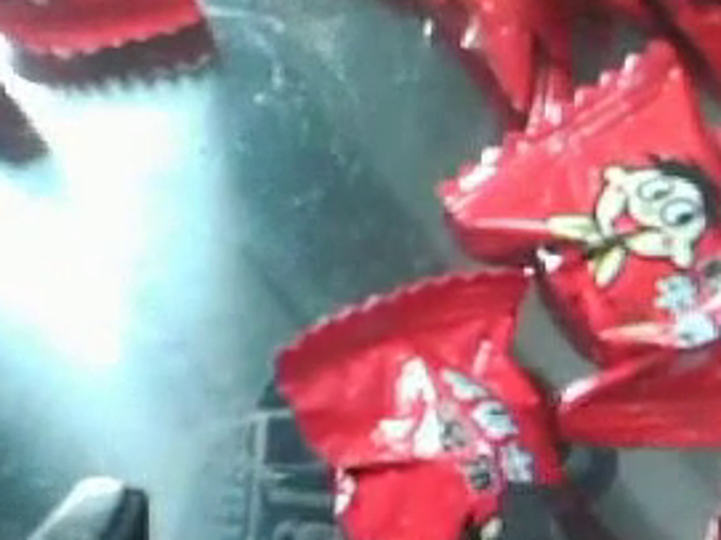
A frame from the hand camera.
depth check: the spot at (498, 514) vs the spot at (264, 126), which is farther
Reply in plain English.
The spot at (264, 126), by depth.

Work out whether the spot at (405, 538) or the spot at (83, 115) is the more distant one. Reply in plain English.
The spot at (83, 115) is deeper.

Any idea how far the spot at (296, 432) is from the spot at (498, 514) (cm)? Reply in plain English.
2.9 cm or so.

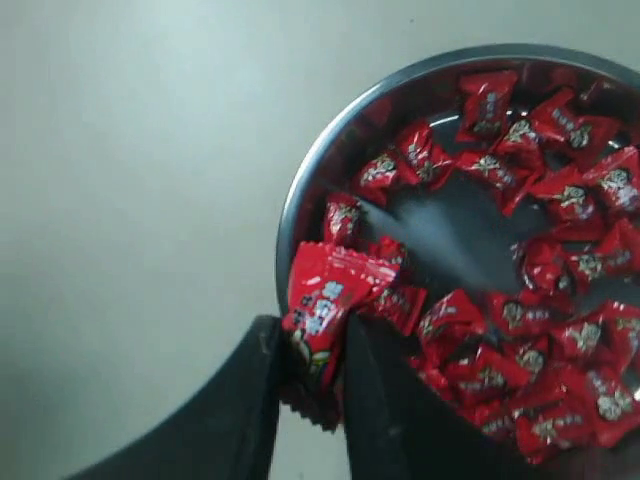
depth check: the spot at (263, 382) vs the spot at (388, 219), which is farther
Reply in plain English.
The spot at (388, 219), by depth.

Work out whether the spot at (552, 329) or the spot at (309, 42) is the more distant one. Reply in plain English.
The spot at (309, 42) is deeper.

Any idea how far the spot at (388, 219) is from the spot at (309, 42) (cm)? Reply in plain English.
12.7 cm or so.

